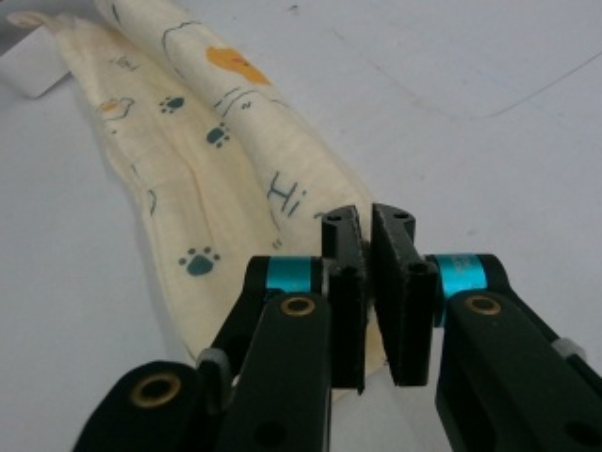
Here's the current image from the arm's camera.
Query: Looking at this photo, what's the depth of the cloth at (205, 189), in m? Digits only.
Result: 0.207
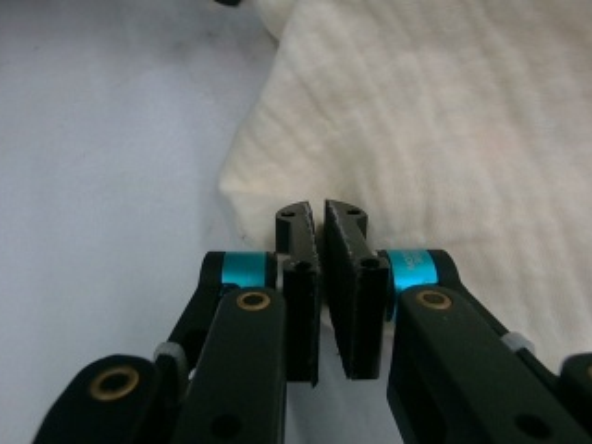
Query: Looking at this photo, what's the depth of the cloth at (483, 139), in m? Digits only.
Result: 0.128
